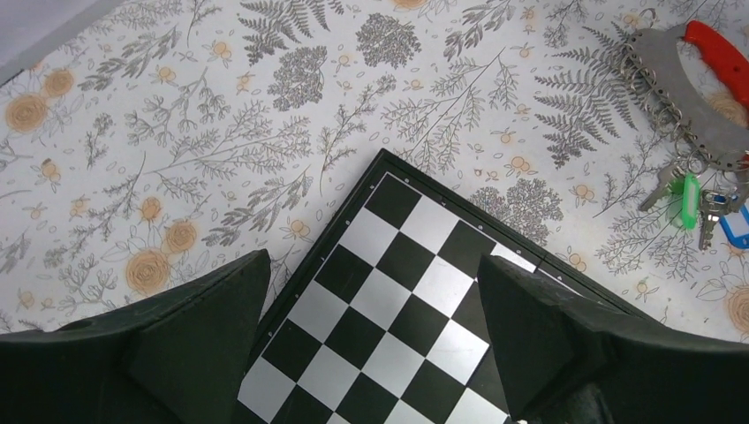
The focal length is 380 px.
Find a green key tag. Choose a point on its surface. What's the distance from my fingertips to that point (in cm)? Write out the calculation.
Where the fingertips would meet: at (370, 264), depth ≈ 14.9 cm
Green key tag: at (690, 202), depth ≈ 31.4 cm
Ahead = object depth − fingertip depth = 31.4 − 14.9 = 16.5 cm
Right of the fingertips ≈ 26.5 cm
Down from the fingertips ≈ -3.0 cm
Straight-line distance = √(ahead² + right² + down²) = √(16.5² + 26.5² + (-3.0)²) = 31.4 cm
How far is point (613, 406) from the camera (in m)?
0.065
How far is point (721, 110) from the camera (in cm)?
34.1
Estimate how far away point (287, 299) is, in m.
0.301
